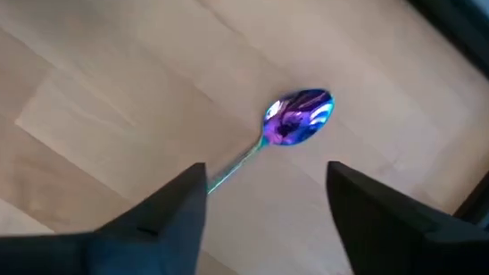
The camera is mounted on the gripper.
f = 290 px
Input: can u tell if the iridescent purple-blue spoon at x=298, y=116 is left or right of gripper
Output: right
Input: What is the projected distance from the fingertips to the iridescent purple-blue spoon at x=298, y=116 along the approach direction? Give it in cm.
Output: about 9.9 centimeters
